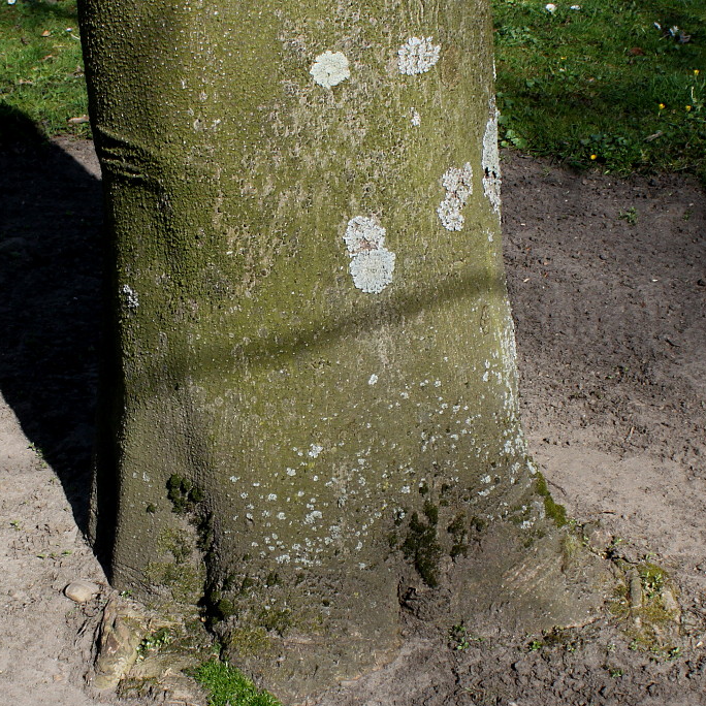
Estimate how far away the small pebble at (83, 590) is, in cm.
302.9
